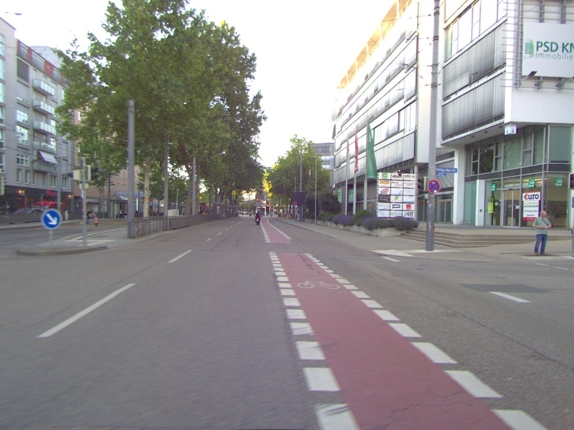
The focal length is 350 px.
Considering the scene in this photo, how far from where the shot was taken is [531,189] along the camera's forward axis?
2373 cm

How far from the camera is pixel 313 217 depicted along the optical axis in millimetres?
53160

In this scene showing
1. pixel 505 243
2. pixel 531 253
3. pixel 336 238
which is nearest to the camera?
pixel 531 253

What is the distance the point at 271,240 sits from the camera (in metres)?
17.3

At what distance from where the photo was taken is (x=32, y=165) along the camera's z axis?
49.4m

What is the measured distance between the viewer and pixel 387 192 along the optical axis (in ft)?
79.9

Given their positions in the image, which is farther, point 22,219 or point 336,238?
point 22,219

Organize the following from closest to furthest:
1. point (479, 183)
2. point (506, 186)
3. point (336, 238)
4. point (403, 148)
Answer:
point (336, 238)
point (506, 186)
point (479, 183)
point (403, 148)

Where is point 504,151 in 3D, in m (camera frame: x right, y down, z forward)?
(15.93, -4.50, 26.44)

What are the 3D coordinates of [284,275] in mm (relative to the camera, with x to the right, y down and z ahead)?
(-71, 1358, 8190)

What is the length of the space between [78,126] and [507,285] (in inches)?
780

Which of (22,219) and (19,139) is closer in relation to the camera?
(22,219)

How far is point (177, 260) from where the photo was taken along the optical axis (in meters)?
9.85

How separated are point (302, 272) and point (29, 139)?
5543cm

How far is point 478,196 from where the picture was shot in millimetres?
28584

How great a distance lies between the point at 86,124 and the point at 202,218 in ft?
72.3

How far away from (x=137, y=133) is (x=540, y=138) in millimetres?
24581

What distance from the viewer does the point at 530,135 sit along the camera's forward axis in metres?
23.9

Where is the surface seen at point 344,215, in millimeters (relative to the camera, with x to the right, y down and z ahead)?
(5055, 58, 31366)

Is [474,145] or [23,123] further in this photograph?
[23,123]

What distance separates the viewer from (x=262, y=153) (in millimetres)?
74438

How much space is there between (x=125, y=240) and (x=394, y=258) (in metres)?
10.9

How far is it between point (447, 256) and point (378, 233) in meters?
9.72
